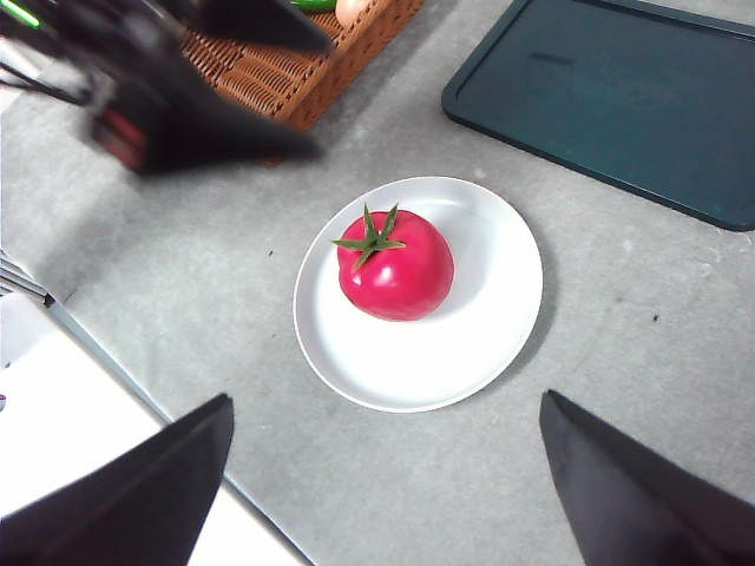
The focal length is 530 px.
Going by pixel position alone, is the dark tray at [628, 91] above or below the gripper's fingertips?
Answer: The dark tray at [628, 91] appears above the gripper's fingertips in the picture.
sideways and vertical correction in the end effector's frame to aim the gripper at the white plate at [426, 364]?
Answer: The gripper should go 0.027 m to the right and 0.118 m down.
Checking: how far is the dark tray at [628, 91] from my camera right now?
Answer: Looks like 0.413 m.
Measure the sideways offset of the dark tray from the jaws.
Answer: Roughly 0.186 m to the right.
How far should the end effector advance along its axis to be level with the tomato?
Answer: 0.221 m more.
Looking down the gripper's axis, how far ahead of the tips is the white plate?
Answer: I'd say 0.223 m.
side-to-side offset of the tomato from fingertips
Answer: Just about 0.005 m to the right.
